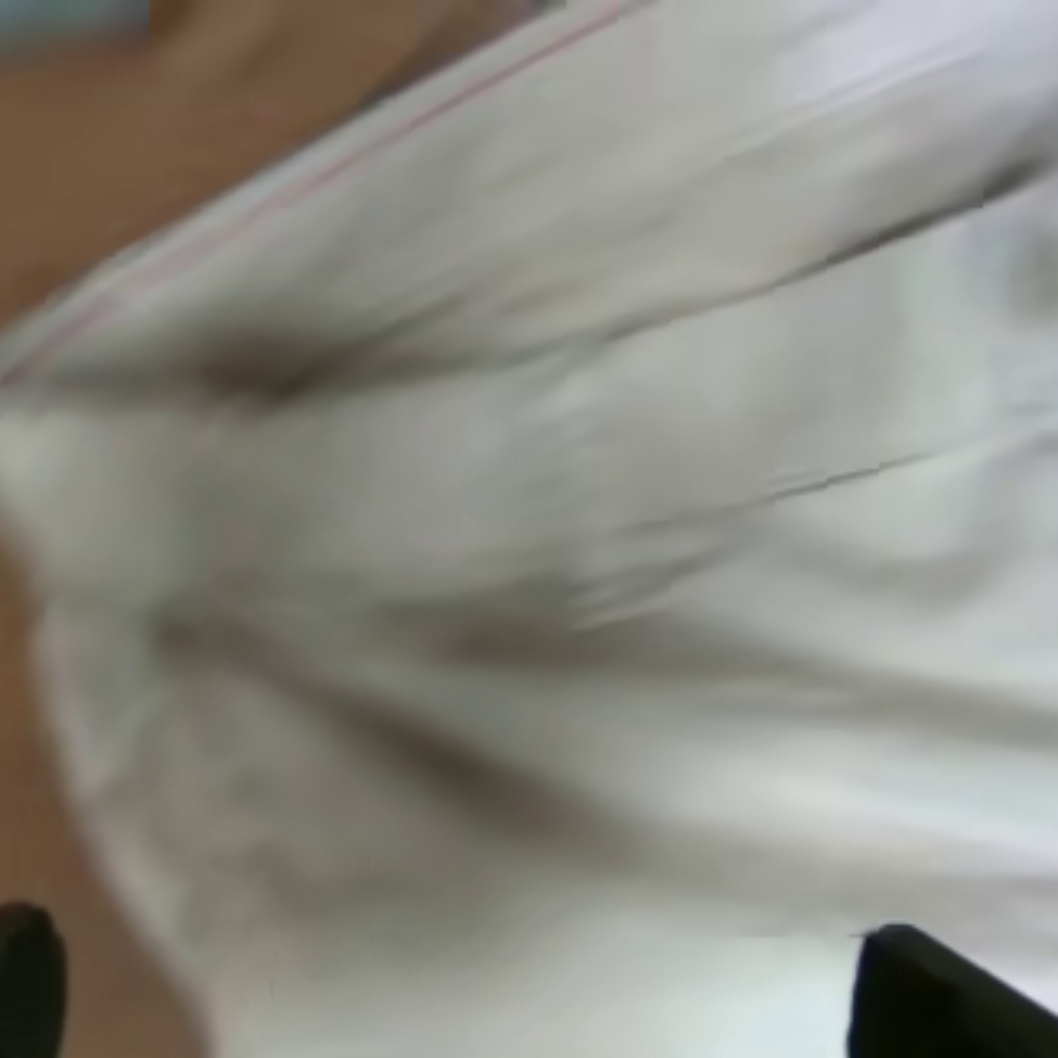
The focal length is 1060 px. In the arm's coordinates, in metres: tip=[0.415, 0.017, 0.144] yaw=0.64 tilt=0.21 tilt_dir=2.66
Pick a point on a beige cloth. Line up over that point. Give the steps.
Beige cloth: at (724, 655)
Going straight down, the gripper lands at: (526, 568)
Error right in the image ~ 0.045 m
Error up in the image ~ -0.020 m
Image right, in the arm's axes = (cos(yaw), sin(yaw)) = (cos(0.64), sin(0.64)) = (0.802, 0.597)
Image up, in the arm's axes = (-sin(yaw), cos(yaw)) = (-0.597, 0.802)
Move = error right * image right + error up * image up = 0.045 * (0.802, 0.597) + (-0.020) * (-0.597, 0.802) = (0.048, 0.011) m
New position = tip + move = (0.415, 0.017) + (0.048, 0.011) = (0.463, 0.028) m
Length of the move = sqrt(0.048**2 + 0.011**2) = 0.049 m
Lined up before moving (within 0.02 m)? 0.049 >= 0.02, so no
